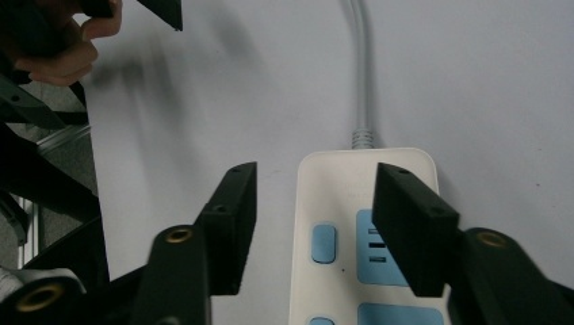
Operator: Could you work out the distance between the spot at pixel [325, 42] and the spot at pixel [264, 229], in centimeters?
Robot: 15.0 cm.
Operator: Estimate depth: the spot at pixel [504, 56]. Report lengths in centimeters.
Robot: 18.8 cm.
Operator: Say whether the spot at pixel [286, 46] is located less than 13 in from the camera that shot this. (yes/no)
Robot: Yes.
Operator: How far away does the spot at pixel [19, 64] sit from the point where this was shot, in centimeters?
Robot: 21.2 cm.
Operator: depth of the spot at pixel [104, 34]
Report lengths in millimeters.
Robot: 219 mm.
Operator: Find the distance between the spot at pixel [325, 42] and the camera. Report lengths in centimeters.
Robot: 23.1 cm.
